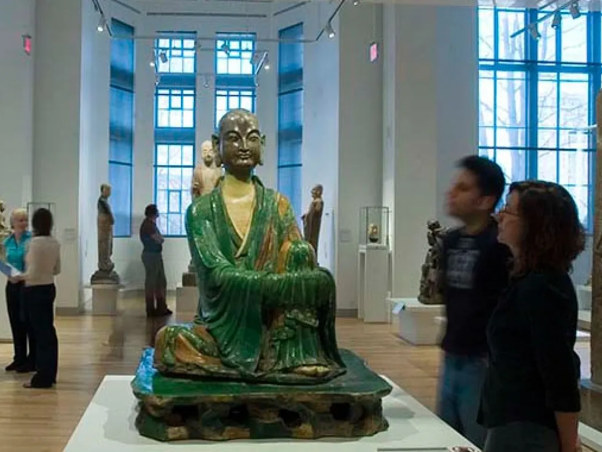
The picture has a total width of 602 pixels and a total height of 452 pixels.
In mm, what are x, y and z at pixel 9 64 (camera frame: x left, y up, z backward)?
(4315, 2395, -10816)

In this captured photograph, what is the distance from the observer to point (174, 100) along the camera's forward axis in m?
16.0

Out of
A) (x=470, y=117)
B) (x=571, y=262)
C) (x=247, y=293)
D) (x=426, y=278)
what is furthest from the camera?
(x=470, y=117)

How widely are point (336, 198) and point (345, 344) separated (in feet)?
11.8

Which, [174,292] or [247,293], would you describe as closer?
[247,293]

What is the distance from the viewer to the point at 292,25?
14900 millimetres

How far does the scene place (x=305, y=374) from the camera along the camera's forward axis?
349cm

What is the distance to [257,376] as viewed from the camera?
136 inches

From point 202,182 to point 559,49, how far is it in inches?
336

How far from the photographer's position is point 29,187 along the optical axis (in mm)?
11211

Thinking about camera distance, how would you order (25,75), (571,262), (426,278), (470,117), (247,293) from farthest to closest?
1. (470,117)
2. (25,75)
3. (426,278)
4. (247,293)
5. (571,262)

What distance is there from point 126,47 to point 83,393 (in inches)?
416

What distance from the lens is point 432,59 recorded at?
35.5 feet

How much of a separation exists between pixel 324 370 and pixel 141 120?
1299 centimetres

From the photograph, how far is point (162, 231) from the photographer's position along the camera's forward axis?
16028mm

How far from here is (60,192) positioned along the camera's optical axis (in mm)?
11651

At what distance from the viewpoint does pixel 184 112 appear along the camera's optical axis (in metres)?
16.0

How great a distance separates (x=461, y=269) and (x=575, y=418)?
1.13 m

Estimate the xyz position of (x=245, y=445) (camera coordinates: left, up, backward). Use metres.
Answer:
(0.25, -0.98, -3.29)

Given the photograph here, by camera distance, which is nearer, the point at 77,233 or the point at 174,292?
the point at 77,233

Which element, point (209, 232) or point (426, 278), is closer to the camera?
point (209, 232)

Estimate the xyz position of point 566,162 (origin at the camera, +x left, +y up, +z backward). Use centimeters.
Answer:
(-521, 124, -1463)

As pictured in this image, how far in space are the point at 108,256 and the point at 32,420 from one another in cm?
676
